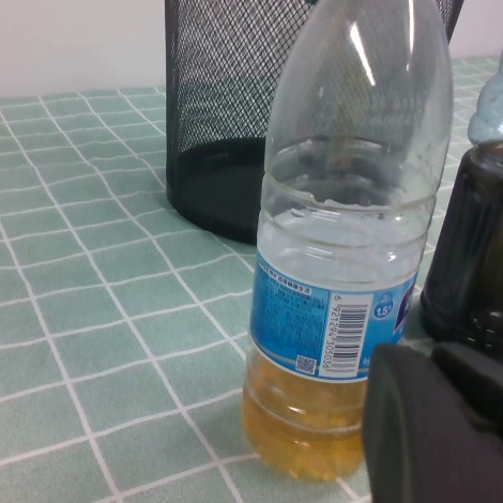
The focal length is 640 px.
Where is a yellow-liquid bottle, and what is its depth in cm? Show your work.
Pixel: (348, 256)
Opposite edges: (259, 215), (425, 243)
Apparent size = √((425 − 259)² + (243 − 215)²) = 168 px
Actual size ≈ 6.0 cm
Depth = focal length × actual size / apparent size = 640 × 6.0 / 168 = 22.9 cm
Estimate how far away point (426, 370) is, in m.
0.098
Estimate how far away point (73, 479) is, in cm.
28.6
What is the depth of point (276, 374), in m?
0.261
